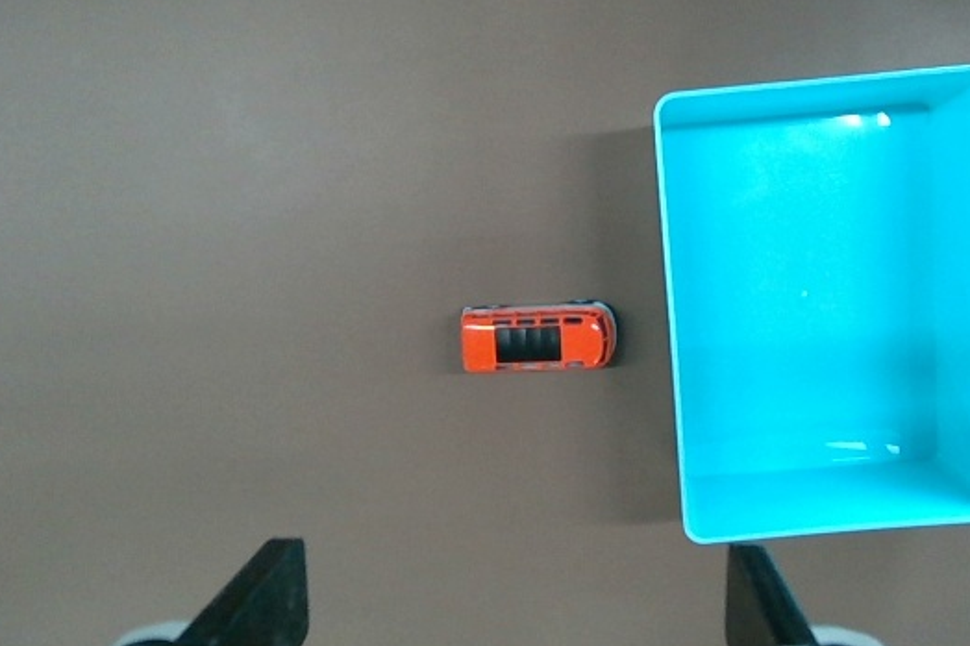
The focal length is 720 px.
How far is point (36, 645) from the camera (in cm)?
65.2
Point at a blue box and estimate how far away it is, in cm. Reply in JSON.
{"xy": [839, 208], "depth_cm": 58.4}
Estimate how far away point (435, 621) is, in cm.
64.0
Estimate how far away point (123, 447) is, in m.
0.63
